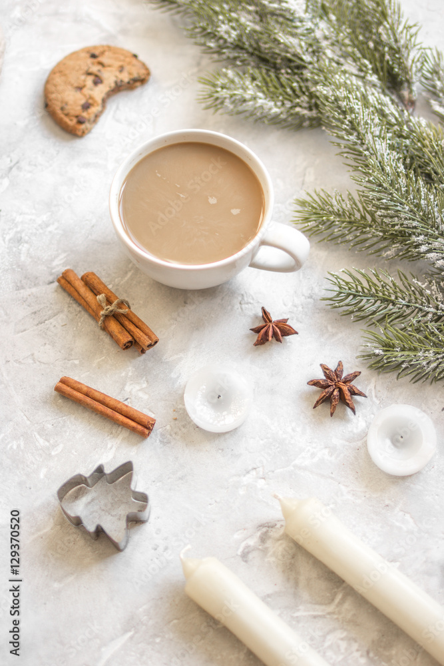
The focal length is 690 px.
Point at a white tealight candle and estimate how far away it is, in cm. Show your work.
Position in the image: (401, 439)
Endpoints: (393, 473), (409, 405)
Size in the image = sqrt((409 - 393)**2 + (473 - 405)**2) = 70 px
Real size ~ 4.1 cm
Distance from the camera = focal length * real size / size in the image = 690 * 4.1 / 70 = 40.4 cm
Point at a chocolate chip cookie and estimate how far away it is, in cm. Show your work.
Position in the image: (90, 84)
Endpoints: (50, 112), (134, 54)
Size in the image = sqrt((134 - 50)**2 + (112 - 54)**2) = 102 px
Real size ~ 6.8 cm
Distance from the camera = focal length * real size / size in the image = 690 * 6.8 / 102 = 46.0 cm
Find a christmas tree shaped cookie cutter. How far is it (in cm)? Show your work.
Position in the image: (104, 503)
Endpoints: (57, 491), (149, 514)
Size in the image = sqrt((149 - 57)**2 + (514 - 491)**2) = 95 px
Real size ~ 5.4 cm
Distance from the camera = focal length * real size / size in the image = 690 * 5.4 / 95 = 39.2 cm
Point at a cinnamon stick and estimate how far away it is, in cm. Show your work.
Position in the image: (106, 406)
Endpoints: (58, 382), (151, 429)
Size in the image = sqrt((151 - 58)**2 + (429 - 382)**2) = 104 px
Real size ~ 6.1 cm
Distance from the camera = focal length * real size / size in the image = 690 * 6.1 / 104 = 40.5 cm
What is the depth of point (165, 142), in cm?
40.2
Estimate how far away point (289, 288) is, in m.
0.435
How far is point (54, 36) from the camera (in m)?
0.473
